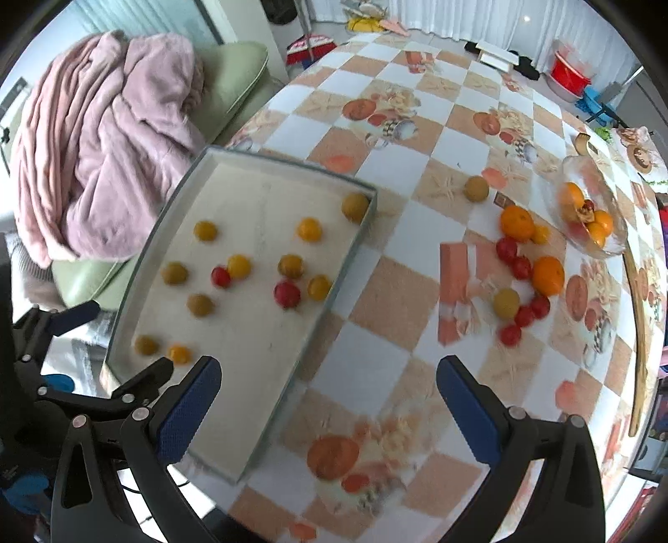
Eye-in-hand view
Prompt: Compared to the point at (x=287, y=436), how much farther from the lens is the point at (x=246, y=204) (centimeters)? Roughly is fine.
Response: ~5 centimeters

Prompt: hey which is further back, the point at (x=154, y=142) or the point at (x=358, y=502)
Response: the point at (x=154, y=142)

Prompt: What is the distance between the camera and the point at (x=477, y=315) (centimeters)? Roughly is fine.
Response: ~20 centimeters

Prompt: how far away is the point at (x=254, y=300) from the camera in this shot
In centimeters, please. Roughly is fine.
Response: ~23 centimeters

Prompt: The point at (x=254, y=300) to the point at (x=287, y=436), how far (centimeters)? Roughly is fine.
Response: ~13 centimeters

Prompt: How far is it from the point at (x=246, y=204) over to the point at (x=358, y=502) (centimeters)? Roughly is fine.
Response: ~32 centimeters

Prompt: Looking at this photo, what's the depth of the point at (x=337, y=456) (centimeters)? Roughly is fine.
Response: ~19 centimeters

